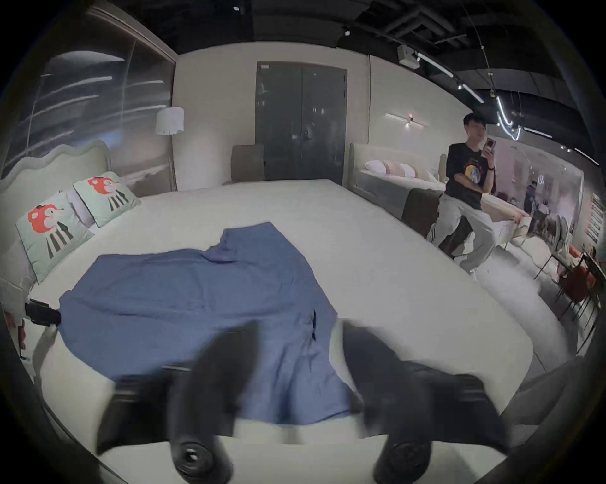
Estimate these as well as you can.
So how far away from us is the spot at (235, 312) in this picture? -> 24.2 centimeters
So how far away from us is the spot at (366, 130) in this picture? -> 256.1 centimeters
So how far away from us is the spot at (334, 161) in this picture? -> 276.8 centimeters
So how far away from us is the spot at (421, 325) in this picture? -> 22.0 centimeters
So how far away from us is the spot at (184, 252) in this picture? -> 36.6 centimeters
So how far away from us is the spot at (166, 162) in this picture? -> 196.6 centimeters
